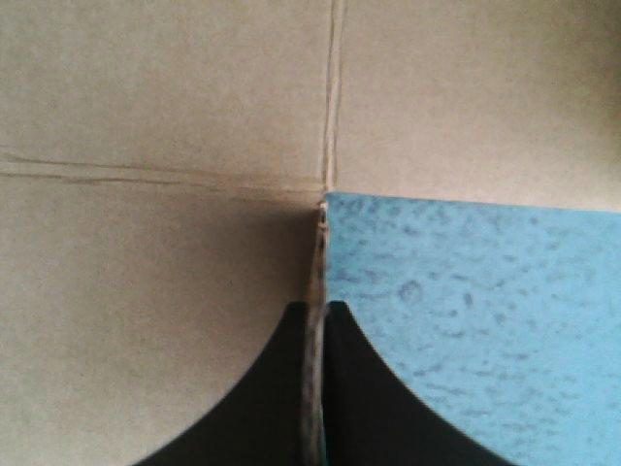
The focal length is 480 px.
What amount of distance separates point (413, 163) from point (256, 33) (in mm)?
71

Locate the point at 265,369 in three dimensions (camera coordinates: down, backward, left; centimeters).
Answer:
(2.9, -8.7, 0.8)

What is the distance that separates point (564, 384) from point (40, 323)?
18.5cm

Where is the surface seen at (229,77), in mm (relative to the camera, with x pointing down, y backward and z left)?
(-46, -164, 27)

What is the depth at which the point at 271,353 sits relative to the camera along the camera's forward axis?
9.2cm

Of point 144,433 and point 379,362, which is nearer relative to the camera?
point 379,362

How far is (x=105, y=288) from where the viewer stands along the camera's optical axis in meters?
0.17

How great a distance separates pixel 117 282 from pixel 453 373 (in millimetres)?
122

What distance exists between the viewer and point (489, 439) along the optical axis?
175 millimetres

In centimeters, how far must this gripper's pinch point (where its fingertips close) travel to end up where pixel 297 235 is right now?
5.6

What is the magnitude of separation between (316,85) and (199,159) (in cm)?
4.9

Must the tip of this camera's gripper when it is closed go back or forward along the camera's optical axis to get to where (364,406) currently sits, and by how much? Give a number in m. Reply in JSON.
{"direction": "back", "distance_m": 0.048}

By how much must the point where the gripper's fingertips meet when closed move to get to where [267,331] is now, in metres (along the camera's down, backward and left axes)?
(0.012, -0.053, 0.017)

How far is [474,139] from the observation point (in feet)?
0.57

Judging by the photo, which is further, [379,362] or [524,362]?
[524,362]

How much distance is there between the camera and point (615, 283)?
0.569ft

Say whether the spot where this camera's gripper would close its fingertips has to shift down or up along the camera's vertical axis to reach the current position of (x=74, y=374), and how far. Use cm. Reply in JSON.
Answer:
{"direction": "down", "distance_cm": 2.5}

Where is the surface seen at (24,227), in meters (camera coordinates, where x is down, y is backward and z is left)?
(0.006, -0.157, 0.093)

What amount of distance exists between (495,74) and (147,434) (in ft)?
0.59

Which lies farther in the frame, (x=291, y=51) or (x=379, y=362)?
(x=291, y=51)

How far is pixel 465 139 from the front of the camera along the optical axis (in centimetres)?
17.3

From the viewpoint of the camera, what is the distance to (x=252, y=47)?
16.4 cm

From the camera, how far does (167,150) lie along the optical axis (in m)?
0.17

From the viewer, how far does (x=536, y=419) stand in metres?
0.18

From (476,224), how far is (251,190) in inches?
3.15
